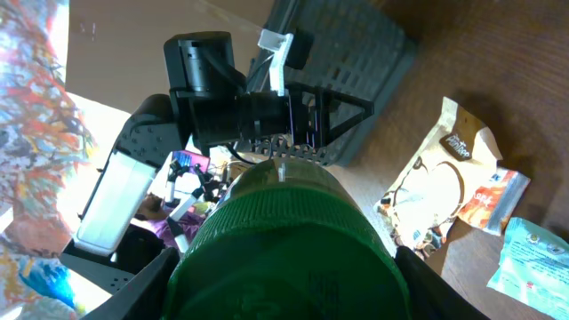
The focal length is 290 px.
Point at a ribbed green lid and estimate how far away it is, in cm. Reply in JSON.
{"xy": [287, 259], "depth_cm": 7.3}
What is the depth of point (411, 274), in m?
0.075
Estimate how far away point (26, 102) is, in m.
2.848
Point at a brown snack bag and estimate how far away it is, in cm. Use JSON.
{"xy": [451, 165], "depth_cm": 39.9}
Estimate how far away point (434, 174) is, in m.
0.433
